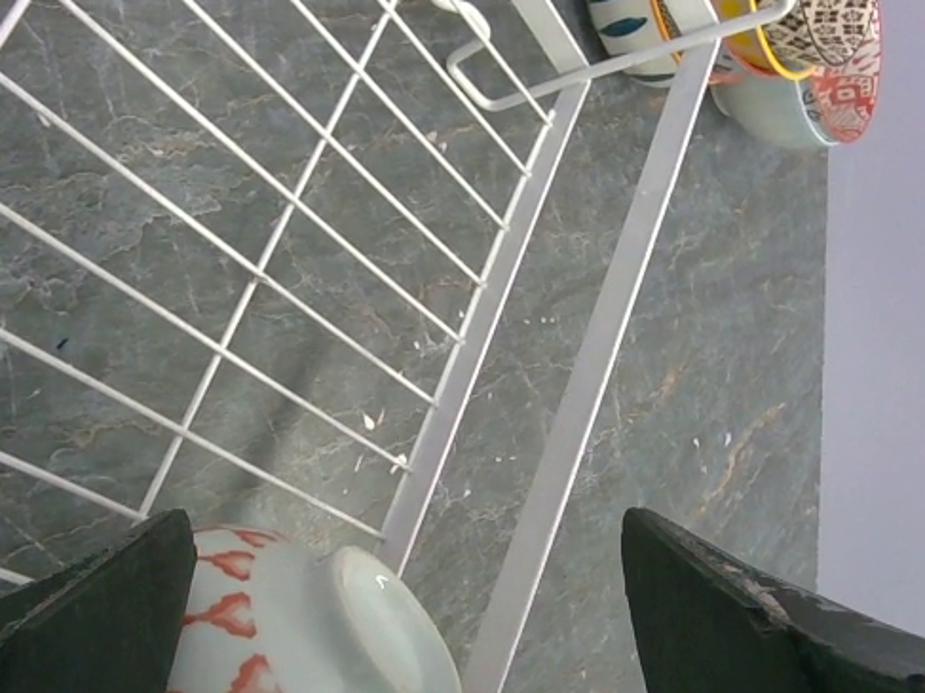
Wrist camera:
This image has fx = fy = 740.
Counting only the direction the gripper points, the bowl at (823, 33) is ahead of the jaw tips by 267 mm.
Compared with the fingertips, the bowl at (823, 33) sits off to the side by 190 mm to the right.
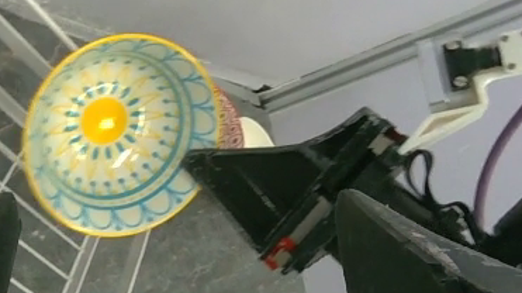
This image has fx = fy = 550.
Counting only the direction the gripper points, the blue-patterned bowl at (116, 119) is ahead of the jaw tips by 154 mm.
Compared with the fingertips, the blue-patterned bowl at (116, 119) sits off to the side by 40 mm to the left.
